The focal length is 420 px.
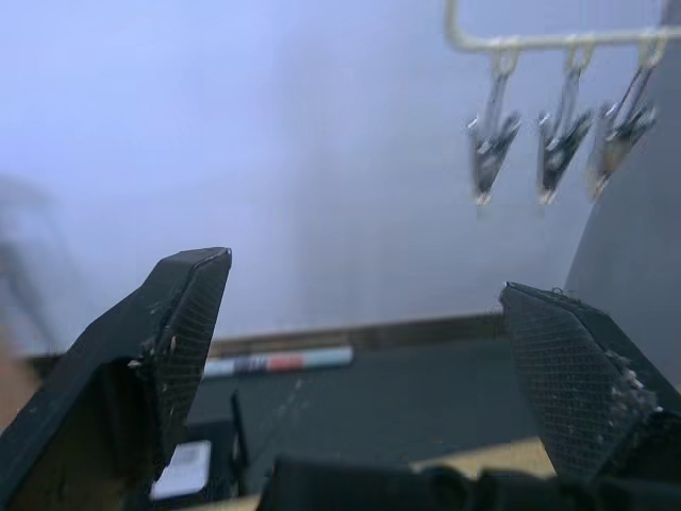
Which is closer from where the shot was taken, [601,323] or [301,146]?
[601,323]

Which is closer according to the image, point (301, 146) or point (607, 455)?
point (607, 455)

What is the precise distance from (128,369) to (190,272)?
22 mm

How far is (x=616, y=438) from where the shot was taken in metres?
0.065

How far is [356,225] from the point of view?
90.7 cm

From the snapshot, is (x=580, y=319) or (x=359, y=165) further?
(x=359, y=165)

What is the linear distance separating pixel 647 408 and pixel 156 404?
0.242ft

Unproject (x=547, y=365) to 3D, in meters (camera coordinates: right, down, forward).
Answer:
(0.042, 0.023, 0.084)

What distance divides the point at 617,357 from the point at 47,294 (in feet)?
3.558

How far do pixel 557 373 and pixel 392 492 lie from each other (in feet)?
0.154

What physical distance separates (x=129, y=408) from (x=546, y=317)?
0.258 feet

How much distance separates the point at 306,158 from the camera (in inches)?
32.12

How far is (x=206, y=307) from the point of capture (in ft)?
0.279

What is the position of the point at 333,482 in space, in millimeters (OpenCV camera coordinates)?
(-1, 28, 50)

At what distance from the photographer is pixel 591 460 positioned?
0.071m

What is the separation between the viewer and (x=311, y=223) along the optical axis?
890mm

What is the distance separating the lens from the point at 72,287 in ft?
2.977

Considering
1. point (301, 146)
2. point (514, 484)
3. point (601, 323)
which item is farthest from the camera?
point (301, 146)

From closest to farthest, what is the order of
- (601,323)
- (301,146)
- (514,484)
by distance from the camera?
1. (514,484)
2. (601,323)
3. (301,146)

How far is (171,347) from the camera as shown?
0.067m

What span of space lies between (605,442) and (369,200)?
2.708 feet

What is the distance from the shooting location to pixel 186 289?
0.074 m

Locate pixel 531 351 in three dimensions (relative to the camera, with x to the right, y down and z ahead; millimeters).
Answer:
(42, 22, 91)
